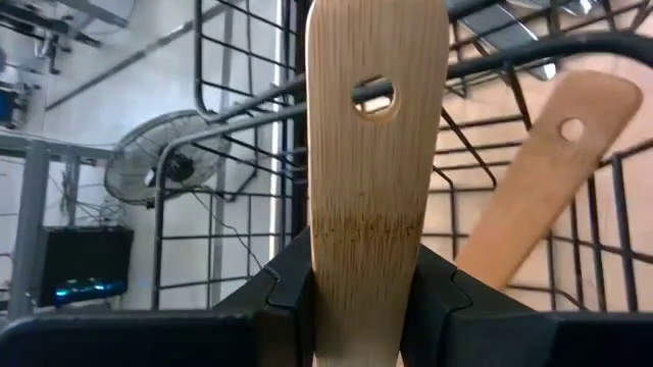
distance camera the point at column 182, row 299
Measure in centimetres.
Approximately 191.4 cm.
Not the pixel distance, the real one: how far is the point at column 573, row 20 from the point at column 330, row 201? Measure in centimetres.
Approximately 19.1 cm.
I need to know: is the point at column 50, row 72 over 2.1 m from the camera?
Yes.
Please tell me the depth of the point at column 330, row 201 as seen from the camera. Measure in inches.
Approximately 2.6 in.
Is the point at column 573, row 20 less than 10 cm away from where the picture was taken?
No.
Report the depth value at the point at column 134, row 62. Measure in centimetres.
Approximately 252.0 cm.
